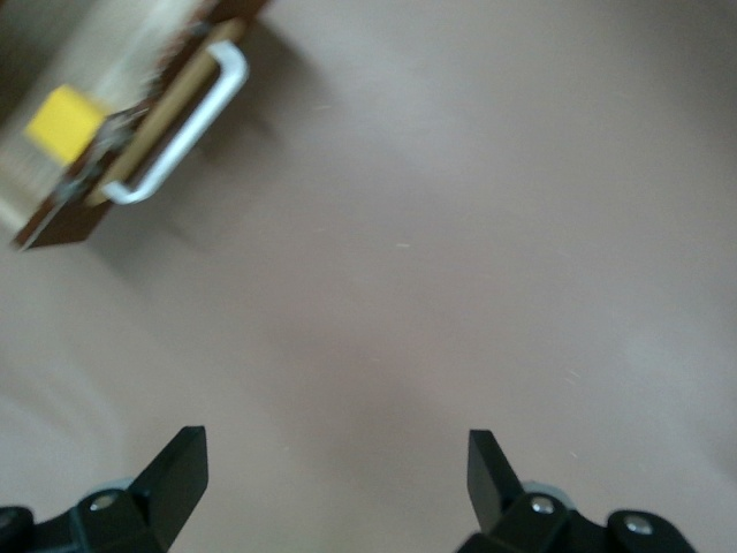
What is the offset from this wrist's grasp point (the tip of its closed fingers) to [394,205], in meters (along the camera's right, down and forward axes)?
(0.038, -0.147, 0.374)

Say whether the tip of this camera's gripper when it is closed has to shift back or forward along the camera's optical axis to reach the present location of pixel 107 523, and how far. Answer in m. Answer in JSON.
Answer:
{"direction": "back", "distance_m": 0.065}

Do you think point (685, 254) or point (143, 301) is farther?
point (143, 301)

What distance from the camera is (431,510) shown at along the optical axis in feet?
1.918

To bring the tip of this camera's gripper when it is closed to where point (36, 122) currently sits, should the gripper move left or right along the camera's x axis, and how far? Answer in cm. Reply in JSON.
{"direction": "left", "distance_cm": 27.1}

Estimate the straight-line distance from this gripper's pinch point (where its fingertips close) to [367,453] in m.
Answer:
0.450

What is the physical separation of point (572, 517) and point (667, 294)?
0.522m

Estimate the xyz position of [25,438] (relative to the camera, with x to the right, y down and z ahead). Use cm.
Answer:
(-48.0, 22.3, 61.4)

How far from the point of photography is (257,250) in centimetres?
55.6

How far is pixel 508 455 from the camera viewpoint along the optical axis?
1.861 ft

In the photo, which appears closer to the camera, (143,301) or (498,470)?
(498,470)

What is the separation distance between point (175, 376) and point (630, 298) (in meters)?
0.582

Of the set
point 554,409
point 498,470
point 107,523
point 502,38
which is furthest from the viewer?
point 554,409

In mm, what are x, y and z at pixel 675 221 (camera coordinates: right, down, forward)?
(356, -66, 517)

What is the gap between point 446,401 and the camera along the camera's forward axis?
0.564 meters

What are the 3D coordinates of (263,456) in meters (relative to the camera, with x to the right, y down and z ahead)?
(-0.145, 0.238, 0.592)

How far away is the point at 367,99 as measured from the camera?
1.720ft

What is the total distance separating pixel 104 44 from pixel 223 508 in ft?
1.868

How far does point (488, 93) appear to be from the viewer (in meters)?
0.514

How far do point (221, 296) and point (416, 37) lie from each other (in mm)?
391

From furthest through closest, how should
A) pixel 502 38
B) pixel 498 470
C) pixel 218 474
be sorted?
1. pixel 218 474
2. pixel 502 38
3. pixel 498 470

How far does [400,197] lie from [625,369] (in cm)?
34.7

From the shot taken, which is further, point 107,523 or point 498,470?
point 498,470

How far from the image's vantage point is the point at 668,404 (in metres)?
0.544

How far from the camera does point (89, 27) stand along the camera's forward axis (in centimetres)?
40.4

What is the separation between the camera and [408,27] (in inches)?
20.11

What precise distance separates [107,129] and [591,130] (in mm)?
494
